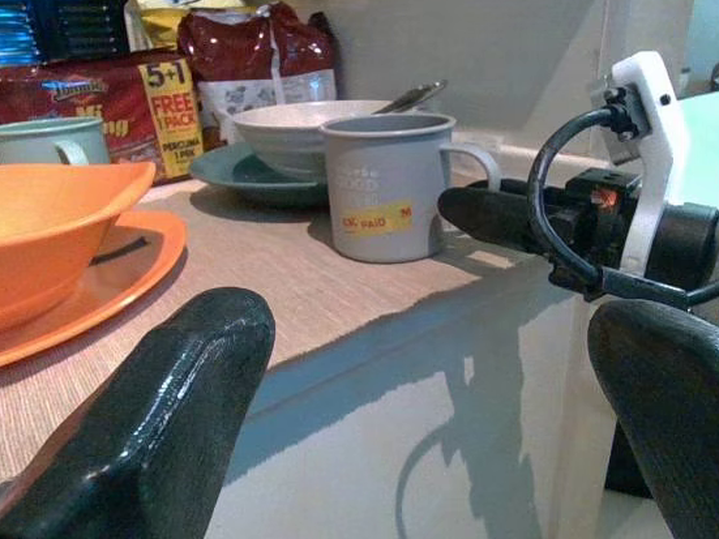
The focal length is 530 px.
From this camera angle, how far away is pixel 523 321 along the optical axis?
0.407 metres

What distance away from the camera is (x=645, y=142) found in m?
0.230

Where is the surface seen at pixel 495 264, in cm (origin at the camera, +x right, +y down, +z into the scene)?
(8.3, -0.3, 32.3)

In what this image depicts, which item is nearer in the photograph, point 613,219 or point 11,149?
point 613,219

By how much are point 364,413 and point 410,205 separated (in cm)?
13.1

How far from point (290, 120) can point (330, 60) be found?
0.140m

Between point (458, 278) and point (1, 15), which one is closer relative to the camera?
point (458, 278)

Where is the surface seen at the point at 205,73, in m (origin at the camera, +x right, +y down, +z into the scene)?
(-0.159, -0.203, 0.558)

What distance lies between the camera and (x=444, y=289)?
0.968ft

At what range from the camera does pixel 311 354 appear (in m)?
0.249

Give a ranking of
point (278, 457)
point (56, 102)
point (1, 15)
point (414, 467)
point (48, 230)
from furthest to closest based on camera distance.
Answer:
point (1, 15) > point (56, 102) > point (414, 467) > point (278, 457) > point (48, 230)

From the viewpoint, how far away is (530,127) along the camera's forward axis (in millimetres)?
448

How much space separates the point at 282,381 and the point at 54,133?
29.0cm

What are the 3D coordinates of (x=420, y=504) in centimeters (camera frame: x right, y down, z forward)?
(4.7, 18.0, 40.5)

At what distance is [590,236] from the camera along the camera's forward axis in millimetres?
251

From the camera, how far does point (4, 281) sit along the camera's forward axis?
23.2 centimetres

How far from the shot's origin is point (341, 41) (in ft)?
2.061

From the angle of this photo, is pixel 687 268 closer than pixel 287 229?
Yes

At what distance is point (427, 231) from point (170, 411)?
10.56 inches

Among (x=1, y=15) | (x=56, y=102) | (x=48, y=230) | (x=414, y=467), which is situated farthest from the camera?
(x=1, y=15)

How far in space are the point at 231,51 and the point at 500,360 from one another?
415 mm

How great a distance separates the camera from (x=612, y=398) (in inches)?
3.66

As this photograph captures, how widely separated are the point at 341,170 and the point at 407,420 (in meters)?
0.174
